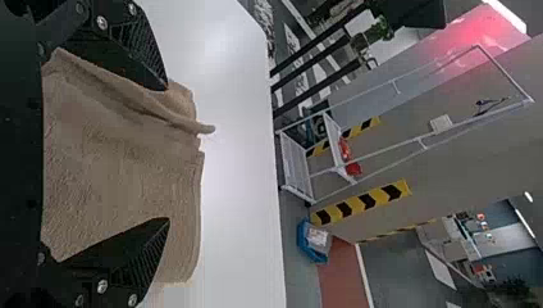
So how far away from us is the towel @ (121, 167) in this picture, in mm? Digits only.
273
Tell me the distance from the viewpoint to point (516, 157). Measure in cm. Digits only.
169.0
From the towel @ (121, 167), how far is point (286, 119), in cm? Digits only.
248.1
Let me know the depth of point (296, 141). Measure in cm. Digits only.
263.3
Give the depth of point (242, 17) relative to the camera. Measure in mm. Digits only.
762
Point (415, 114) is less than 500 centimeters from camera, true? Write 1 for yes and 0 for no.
1
